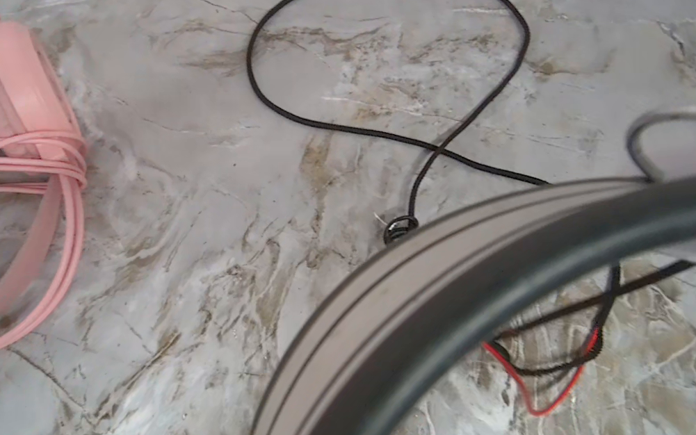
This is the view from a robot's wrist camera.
Operator: I need to know: is the spot at [417, 147] over 20 cm from the camera? (yes/no)
Robot: yes
Operator: dist the spot at [158, 90] to the spot at [114, 282]? No need to be exact.
Robot: ~17 cm
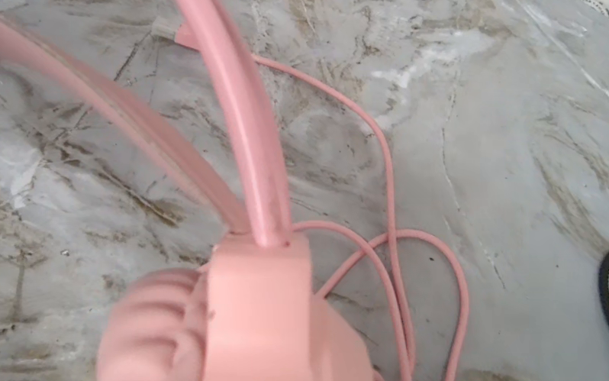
Operator: I need to know: is the pink headphones at [250, 352] over 10 cm from the camera? (yes/no)
Robot: no
Operator: dist the pink headphones at [250, 352] to the spot at [555, 152]? No need to be exact.
Robot: ~32 cm
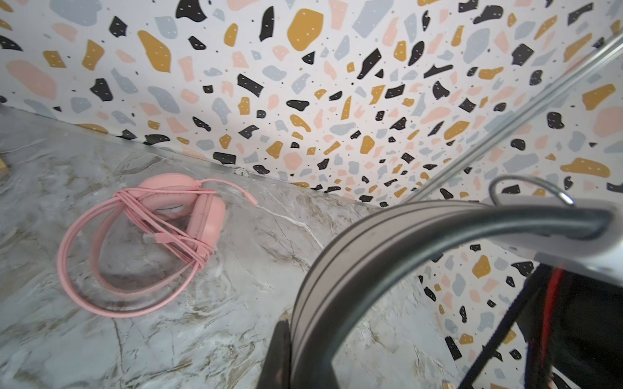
Operator: I need to know: is the pink headset at [188, 207] over 30 cm from the camera? (yes/no)
Robot: yes
Operator: dist the spot at [181, 111] to the pink headset at [188, 207]? No need to be exact.
Robot: ~21 cm
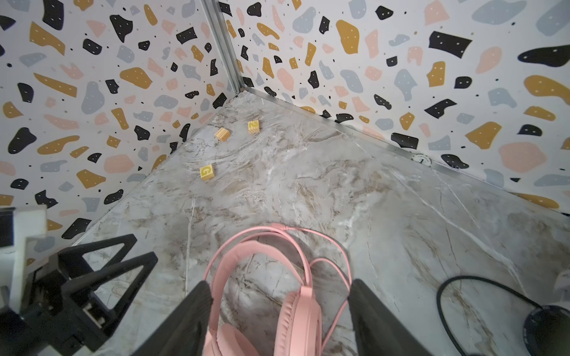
Operator: I need to know: is the headband at [247, 249] over 21 cm from the camera? (yes/no)
Robot: yes
Operator: dist the headband at [247, 249] to the spot at [66, 312]? No need to be exact.
Robot: ~22 cm
